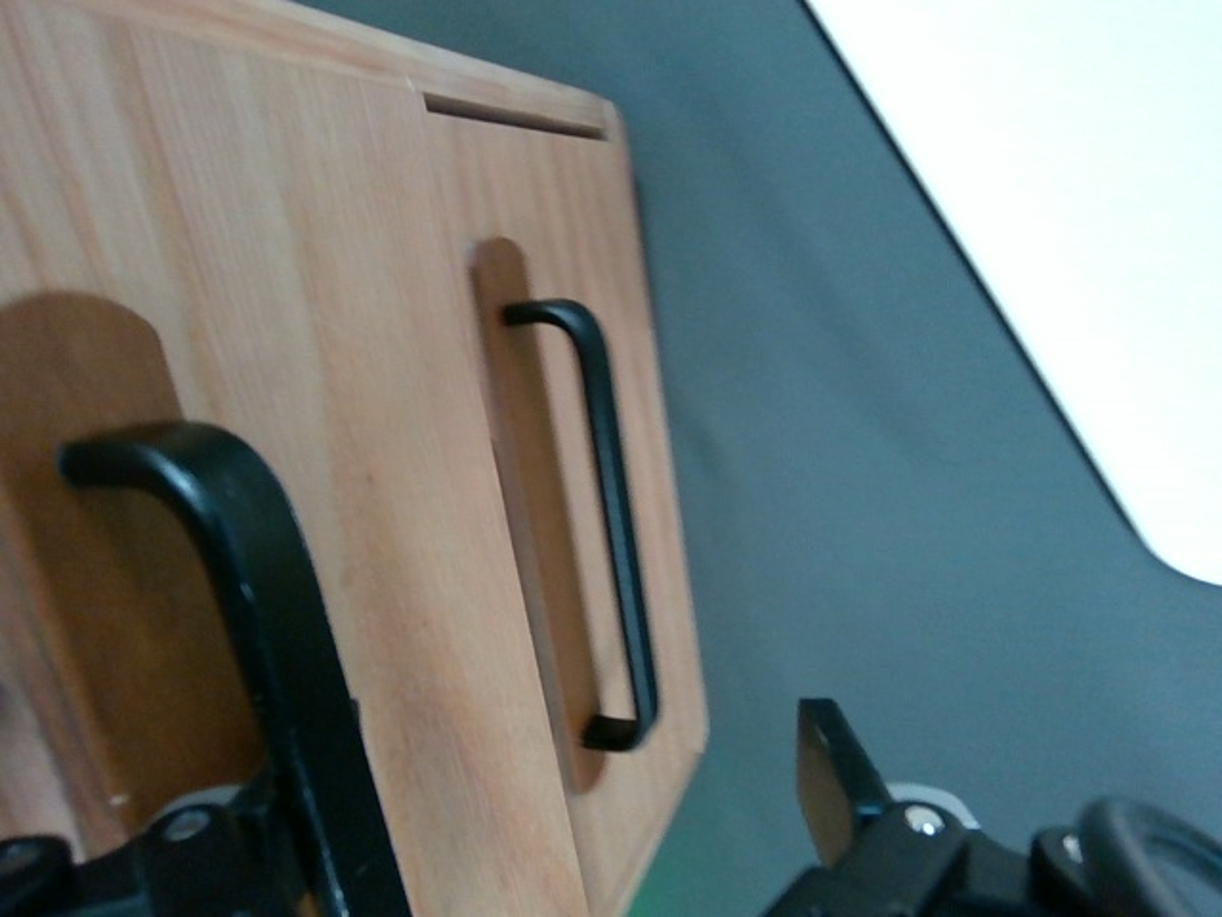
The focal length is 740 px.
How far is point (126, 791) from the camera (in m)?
0.112
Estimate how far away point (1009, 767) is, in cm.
35.4
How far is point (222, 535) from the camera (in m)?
0.099
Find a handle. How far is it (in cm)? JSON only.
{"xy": [231, 505], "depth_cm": 10.1}
